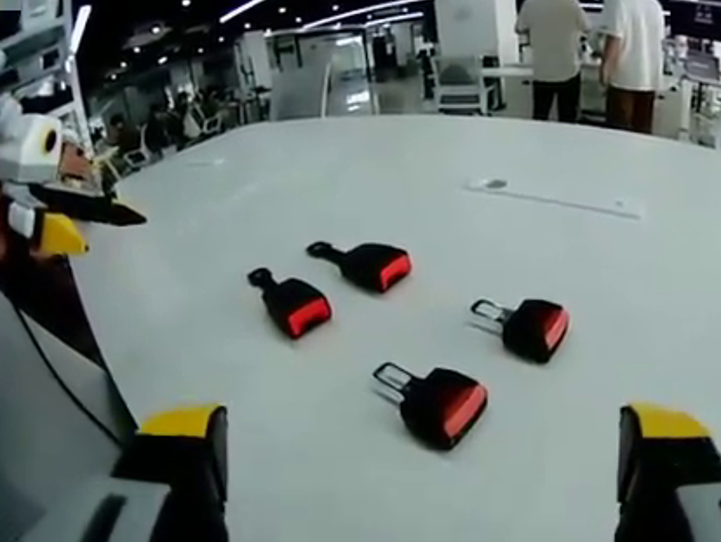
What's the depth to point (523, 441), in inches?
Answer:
8.5 inches
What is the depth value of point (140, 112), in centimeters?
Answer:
521.1 centimeters
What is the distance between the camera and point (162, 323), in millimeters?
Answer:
413 millimeters
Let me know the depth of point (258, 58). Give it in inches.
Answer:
229.4 inches
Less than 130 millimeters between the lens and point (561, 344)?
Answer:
no
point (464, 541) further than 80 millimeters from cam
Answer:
yes
